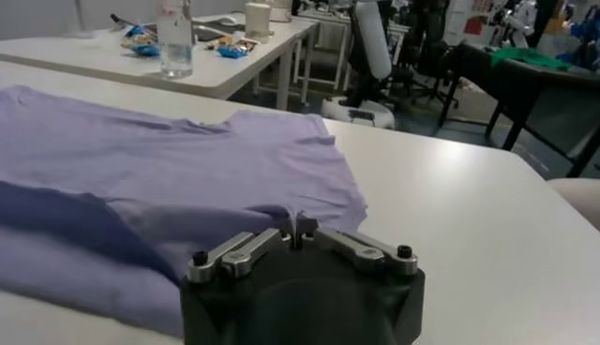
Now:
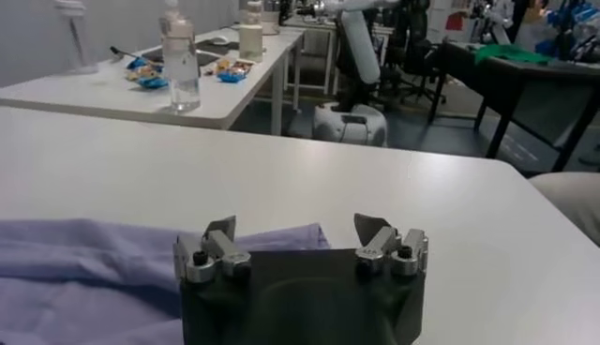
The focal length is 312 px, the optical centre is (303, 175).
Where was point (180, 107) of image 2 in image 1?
[171, 73]
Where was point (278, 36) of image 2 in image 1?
[290, 24]
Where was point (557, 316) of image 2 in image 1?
[563, 316]
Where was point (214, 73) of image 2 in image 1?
[214, 48]
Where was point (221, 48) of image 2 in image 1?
[228, 28]
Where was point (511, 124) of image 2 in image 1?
[523, 131]
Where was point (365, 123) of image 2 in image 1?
[372, 119]
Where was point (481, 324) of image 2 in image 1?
[470, 318]
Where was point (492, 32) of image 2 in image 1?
[512, 39]
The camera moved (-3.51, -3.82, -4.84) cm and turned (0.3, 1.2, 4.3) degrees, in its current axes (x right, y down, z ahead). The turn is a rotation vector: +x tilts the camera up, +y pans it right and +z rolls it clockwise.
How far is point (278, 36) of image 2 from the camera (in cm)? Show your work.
Match in image 1: (290, 24)
Lens distortion: small
Without the rotation = (290, 24) rotated by (-0.3, -1.2, -4.3) degrees = (272, 27)
Shift in y = 27 - 36 = -9 px, too small to triangulate
Depth ≈ 207.4 cm
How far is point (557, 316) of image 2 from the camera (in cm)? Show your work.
Match in image 1: (563, 316)
Lens distortion: small
Without the rotation = (563, 316) rotated by (-0.3, -1.2, -4.3) degrees = (562, 296)
Shift in y = 296 - 316 = -20 px
Pixels from centre = 296 - 175 = 121 px
Depth = (focal length × move down - pixels from centre × move ahead) / shift = (312 × (-3.82) - 121 × (-4.84)) / (-20) = (-1191.84 - (-585.64)) / (-20) = -606.2 / (-20) = 30.3 cm
